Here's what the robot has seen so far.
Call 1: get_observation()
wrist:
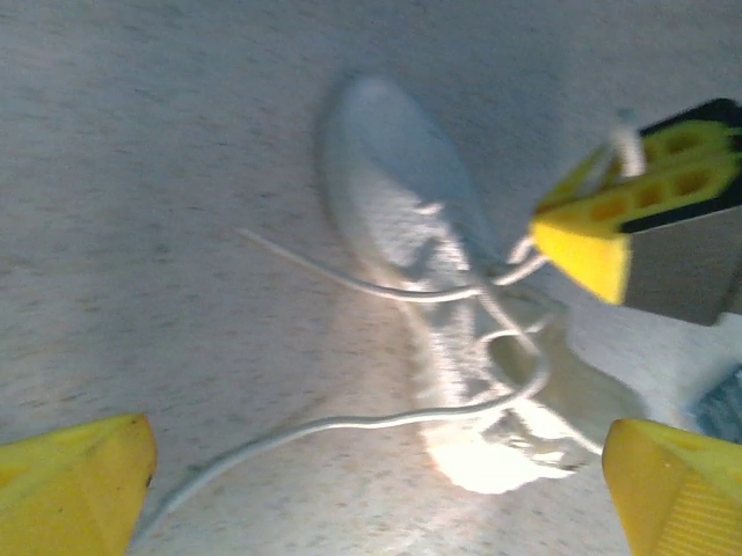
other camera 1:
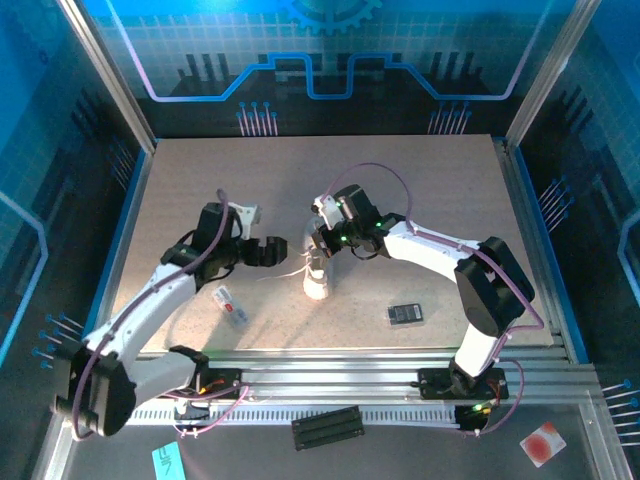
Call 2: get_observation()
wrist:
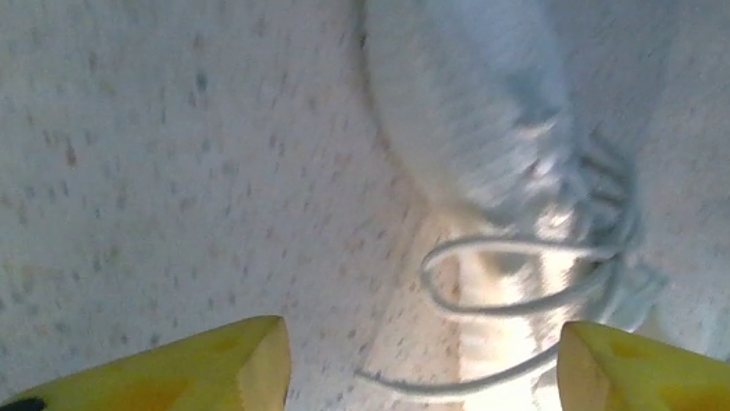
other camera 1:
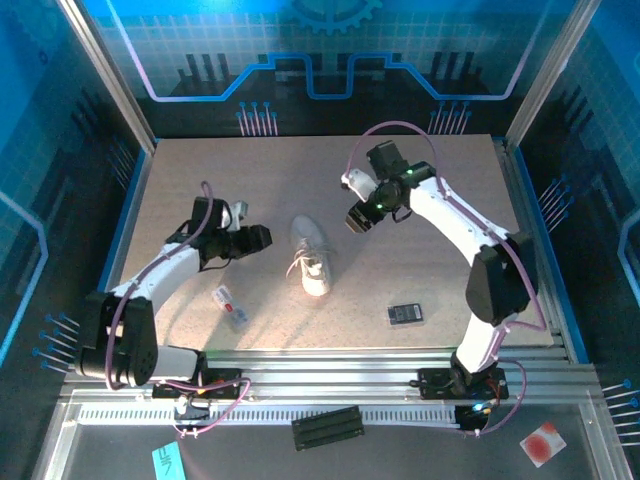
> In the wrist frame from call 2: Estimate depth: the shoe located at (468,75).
18.1 cm.
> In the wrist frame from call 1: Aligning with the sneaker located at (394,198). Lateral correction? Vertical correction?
0.8 cm to the right, then 0.3 cm up.
